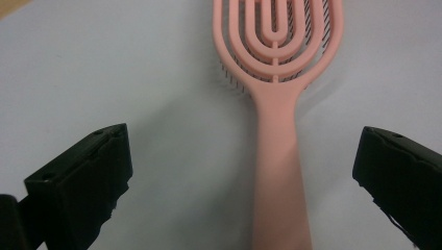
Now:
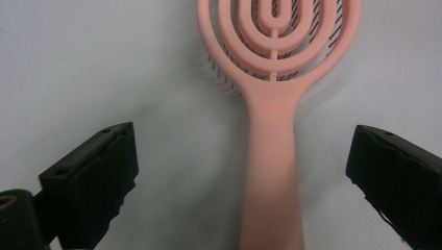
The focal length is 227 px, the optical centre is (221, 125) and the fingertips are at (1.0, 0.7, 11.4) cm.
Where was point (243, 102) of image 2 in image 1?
[253, 104]
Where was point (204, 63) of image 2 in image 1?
[219, 71]
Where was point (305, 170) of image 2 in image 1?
[311, 170]
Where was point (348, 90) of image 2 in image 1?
[345, 90]
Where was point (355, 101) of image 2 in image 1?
[352, 100]
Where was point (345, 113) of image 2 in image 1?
[343, 110]
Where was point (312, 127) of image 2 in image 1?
[313, 123]
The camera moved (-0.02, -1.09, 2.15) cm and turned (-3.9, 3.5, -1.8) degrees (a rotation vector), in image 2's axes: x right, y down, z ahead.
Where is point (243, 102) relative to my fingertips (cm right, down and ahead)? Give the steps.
Match in image 1: (253, 104)
Lens distortion: small
With the camera's turn undone = (253, 104) rotated by (3.9, -3.5, 1.8) degrees = (240, 89)
Shift in y = 89 - 102 = -13 px
Pixels from centre = 89 - 125 = -36 px
Depth = (focal length · move down - pixels from centre · move ahead) / shift = (227 · (-1.09) - (-36) · 2.15) / (-13) = (-247.43 - (-77.4)) / (-13) = -170.03 / (-13) = 13.1 cm
Right of the camera = (x - centre x) · depth / focal length = (243 - 221) · 13.1 / 227 = 1.3 cm
Down from the camera = (y - centre y) · depth / focal length = (102 - 125) · 13.1 / 227 = -1.3 cm
Offset = (right, down, depth) - fingertips = (1.3, -1.3, 13.1) - (1.0, 0.7, 11.4) = (0.3, -2.0, 1.7) cm
Between the fingers? no
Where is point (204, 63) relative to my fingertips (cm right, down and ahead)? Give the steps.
Match in image 1: (219, 71)
Lens distortion: small
With the camera's turn undone = (219, 71) rotated by (3.9, -3.5, 1.8) degrees = (207, 54)
Shift in y = 54 - 63 = -9 px, too small to triangulate
Depth by eye ≈ 13.2 cm
Right of the camera = (x - centre x) · depth / focal length = (204 - 221) · 13.2 / 227 = -1.0 cm
Down from the camera = (y - centre y) · depth / focal length = (63 - 125) · 13.2 / 227 = -3.6 cm
Offset = (right, down, depth) - fingertips = (-1.0, -3.6, 13.2) - (1.0, 0.7, 11.4) = (-2.0, -4.3, 1.8) cm
Between the fingers? no
